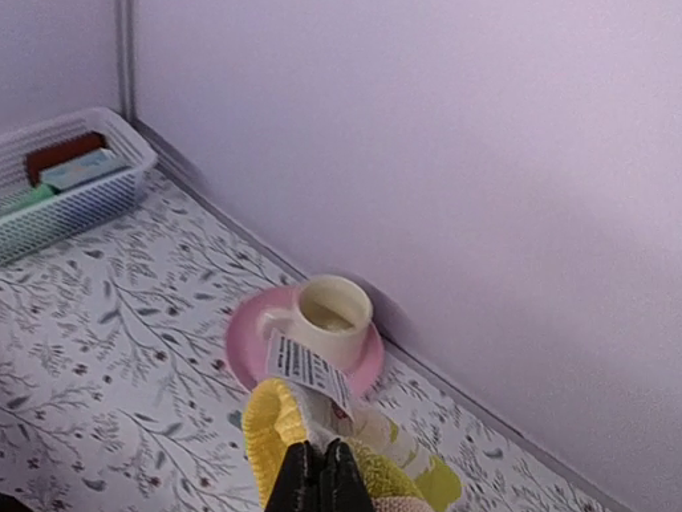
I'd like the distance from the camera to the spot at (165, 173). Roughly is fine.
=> approximately 82 centimetres
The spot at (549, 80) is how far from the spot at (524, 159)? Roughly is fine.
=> approximately 8 centimetres
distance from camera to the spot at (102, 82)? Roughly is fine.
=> approximately 74 centimetres
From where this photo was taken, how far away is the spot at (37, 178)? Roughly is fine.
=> approximately 66 centimetres
